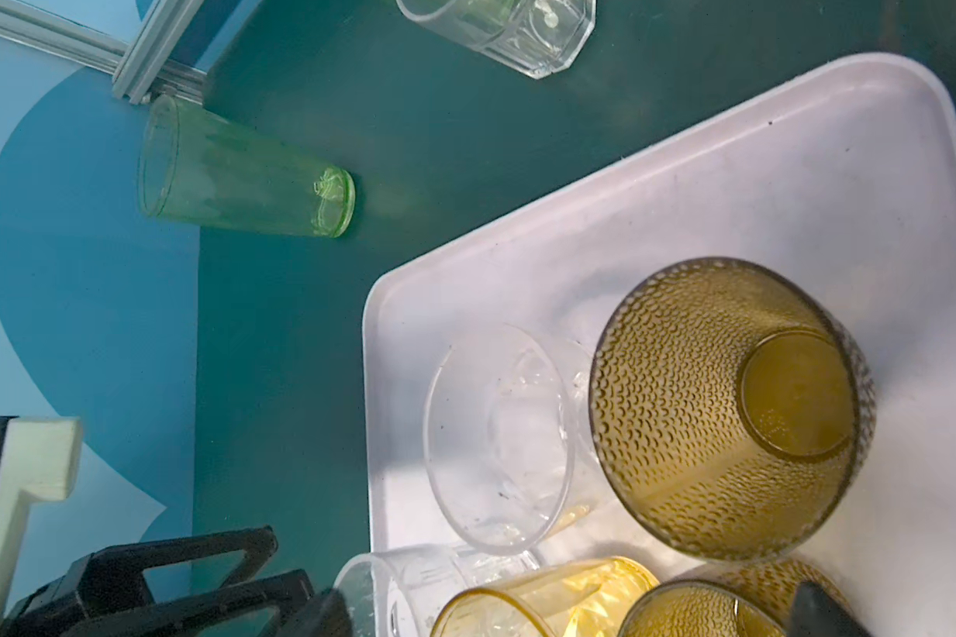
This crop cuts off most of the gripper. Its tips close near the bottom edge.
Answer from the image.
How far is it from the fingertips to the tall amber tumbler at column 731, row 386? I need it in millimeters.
146 millimetres
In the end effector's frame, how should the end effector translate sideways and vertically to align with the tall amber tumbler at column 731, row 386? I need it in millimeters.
74 millimetres right; 29 millimetres down
